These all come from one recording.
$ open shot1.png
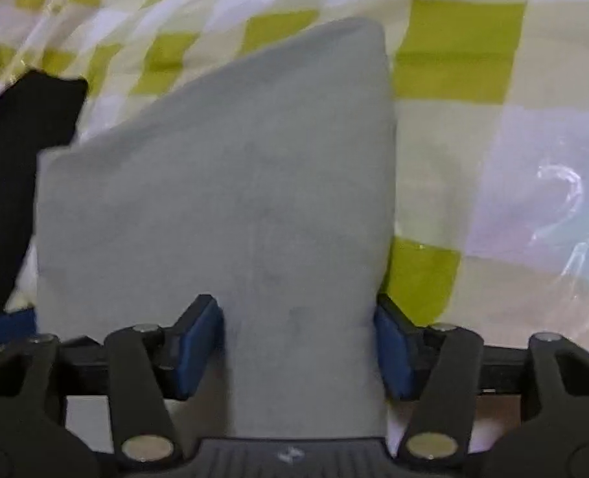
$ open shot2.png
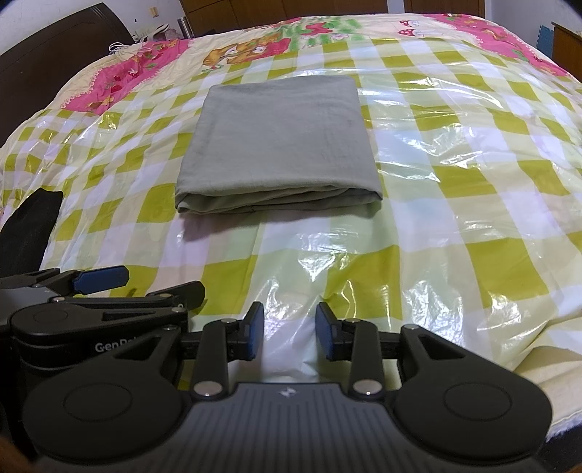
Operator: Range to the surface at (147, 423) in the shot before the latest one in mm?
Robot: 65 mm.
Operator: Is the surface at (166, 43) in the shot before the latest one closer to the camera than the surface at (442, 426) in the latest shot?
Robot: Nope.
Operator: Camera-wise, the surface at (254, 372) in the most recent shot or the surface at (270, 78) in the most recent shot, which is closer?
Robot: The surface at (254, 372) in the most recent shot.
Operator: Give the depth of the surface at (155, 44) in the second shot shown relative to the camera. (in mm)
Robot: 995 mm.
